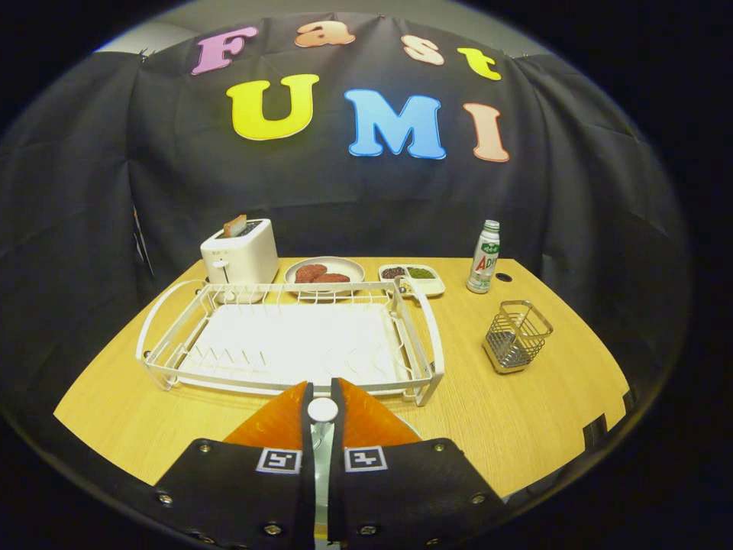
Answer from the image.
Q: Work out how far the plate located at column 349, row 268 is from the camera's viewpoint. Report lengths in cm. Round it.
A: 68 centimetres
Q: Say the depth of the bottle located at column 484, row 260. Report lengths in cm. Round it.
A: 54 centimetres
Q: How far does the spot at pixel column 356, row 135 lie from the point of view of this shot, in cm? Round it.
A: 71 centimetres
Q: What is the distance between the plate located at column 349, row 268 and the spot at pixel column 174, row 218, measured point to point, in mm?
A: 661 millimetres
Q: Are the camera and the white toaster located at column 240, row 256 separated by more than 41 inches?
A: No
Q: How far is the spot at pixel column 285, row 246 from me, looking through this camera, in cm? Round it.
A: 82 centimetres
